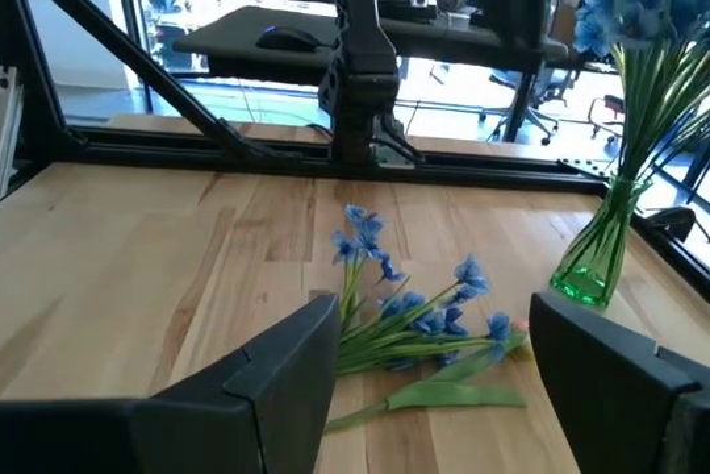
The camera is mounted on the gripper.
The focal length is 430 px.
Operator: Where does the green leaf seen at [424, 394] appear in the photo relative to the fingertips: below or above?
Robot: Below.
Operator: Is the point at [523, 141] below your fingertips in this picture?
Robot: No.
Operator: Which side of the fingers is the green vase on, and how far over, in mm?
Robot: 162 millimetres to the right.
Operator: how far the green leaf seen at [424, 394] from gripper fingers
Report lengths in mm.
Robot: 207 millimetres.
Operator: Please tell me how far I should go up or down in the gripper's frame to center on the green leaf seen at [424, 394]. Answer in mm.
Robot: 149 millimetres down.
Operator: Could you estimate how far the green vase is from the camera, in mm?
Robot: 402 millimetres.
